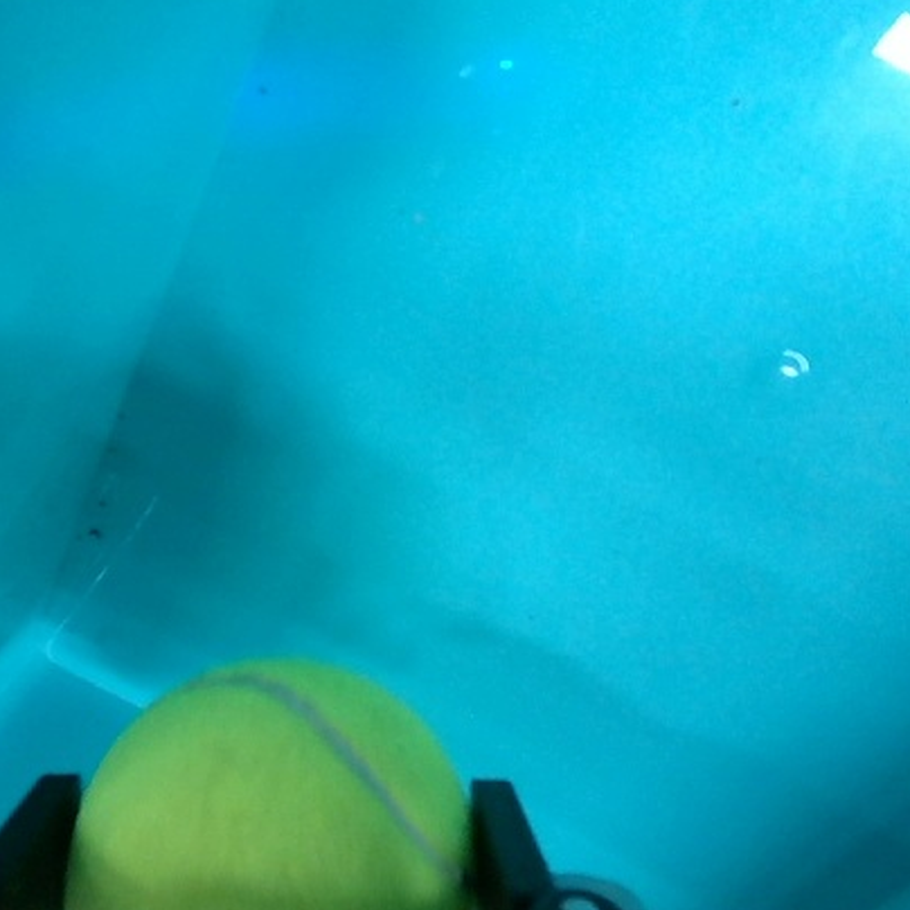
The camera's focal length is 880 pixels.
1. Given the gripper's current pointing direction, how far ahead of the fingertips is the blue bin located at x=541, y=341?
The blue bin located at x=541, y=341: 1.5 centimetres.
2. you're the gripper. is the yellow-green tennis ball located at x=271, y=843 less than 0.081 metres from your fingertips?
Yep.
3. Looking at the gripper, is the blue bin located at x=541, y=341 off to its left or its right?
Right.
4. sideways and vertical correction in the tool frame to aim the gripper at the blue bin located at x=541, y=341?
It's 5.0 centimetres to the right and 8.9 centimetres up in the gripper's frame.
